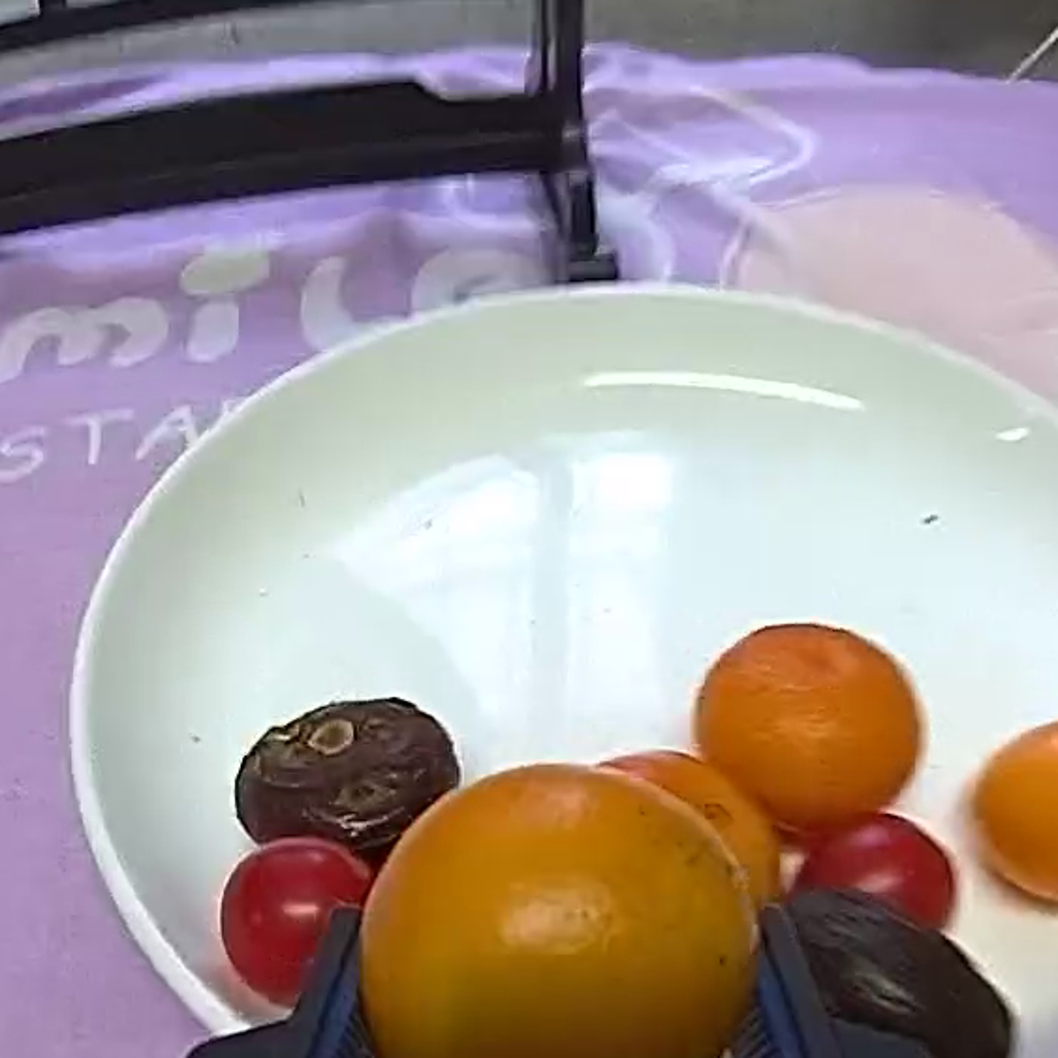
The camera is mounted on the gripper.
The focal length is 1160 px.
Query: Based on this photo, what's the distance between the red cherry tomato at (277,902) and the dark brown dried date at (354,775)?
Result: 3.4 cm
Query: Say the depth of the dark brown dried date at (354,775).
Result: 20.8 cm
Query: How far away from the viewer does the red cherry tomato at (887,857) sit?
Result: 19.2 cm
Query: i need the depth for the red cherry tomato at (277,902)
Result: 18.1 cm
